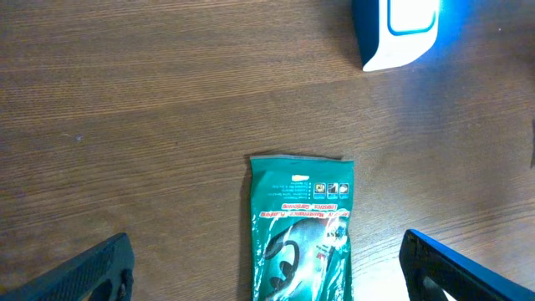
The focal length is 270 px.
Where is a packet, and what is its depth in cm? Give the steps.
Pixel: (302, 185)
Edge pixels: (252, 228), (346, 228)
Span in the image = 346 - 252 = 94 px
True span ~ 12.2 cm
Depth = focal length * true span / span in the image = 270 * 12.2 / 94 = 35.0 cm
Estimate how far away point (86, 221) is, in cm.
29.9
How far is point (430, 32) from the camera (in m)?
0.344
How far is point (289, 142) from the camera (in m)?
0.360
